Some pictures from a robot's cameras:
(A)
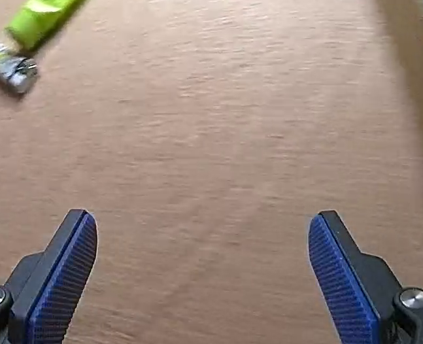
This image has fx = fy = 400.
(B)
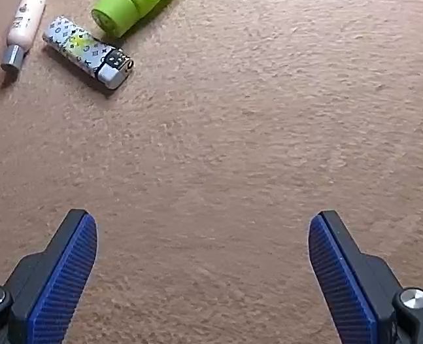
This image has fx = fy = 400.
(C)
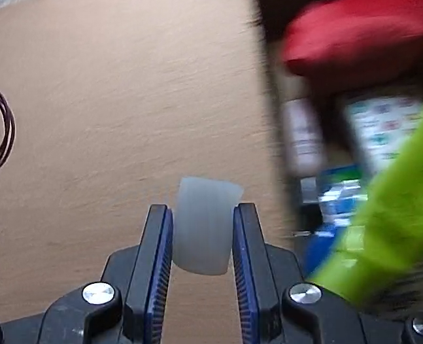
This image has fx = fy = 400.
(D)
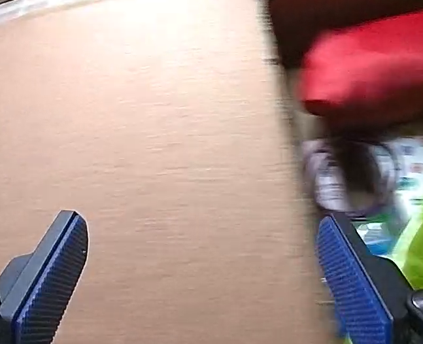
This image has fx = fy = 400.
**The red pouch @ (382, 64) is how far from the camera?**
Approx. 20.1 centimeters.

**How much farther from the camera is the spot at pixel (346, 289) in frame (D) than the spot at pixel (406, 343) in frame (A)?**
2.4 centimeters.

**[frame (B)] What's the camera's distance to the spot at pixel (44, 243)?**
Approx. 21.8 centimeters.

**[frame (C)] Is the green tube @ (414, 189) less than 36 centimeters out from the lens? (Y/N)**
Y.

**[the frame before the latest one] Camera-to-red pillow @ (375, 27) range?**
Approx. 20.5 centimeters.

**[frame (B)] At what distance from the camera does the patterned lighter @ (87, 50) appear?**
Approx. 24.3 centimeters.

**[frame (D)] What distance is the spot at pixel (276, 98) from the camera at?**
Approx. 28.2 centimeters.

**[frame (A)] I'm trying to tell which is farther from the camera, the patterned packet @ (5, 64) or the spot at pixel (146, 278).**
The patterned packet @ (5, 64).

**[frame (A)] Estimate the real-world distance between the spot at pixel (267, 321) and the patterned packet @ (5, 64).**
Approx. 24.9 centimeters.

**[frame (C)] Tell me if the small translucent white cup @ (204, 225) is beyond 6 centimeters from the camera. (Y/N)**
Y.

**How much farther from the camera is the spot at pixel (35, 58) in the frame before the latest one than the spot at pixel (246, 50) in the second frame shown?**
14.1 centimeters.

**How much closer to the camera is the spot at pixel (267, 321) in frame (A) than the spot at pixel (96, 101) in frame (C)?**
14.2 centimeters.

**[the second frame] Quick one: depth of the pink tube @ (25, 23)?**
Approx. 26.0 centimeters.

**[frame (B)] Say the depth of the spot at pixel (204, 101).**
Approx. 22.3 centimeters.

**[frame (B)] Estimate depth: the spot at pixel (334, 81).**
Approx. 20.9 centimeters.

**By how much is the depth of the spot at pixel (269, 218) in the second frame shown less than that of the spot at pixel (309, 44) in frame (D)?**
8.3 centimeters.

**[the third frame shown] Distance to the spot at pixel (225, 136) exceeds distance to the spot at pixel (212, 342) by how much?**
Approx. 6.0 centimeters.

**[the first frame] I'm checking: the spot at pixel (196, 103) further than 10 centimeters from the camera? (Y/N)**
Y.

